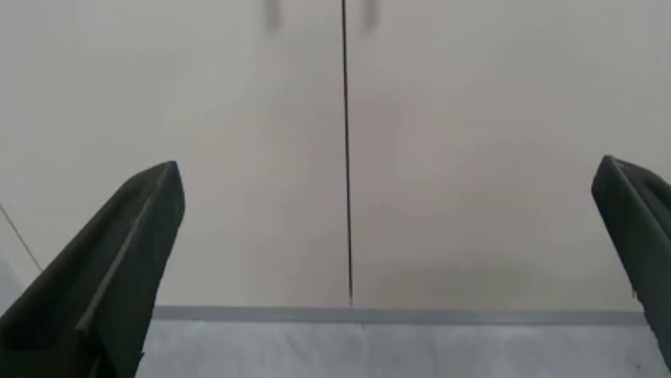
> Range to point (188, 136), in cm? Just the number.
55.8
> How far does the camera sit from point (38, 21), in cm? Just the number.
48.3
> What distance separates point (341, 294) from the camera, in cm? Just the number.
72.3
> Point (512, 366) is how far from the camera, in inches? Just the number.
30.7
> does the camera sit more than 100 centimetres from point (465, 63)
no
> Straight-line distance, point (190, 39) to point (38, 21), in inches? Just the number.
5.2
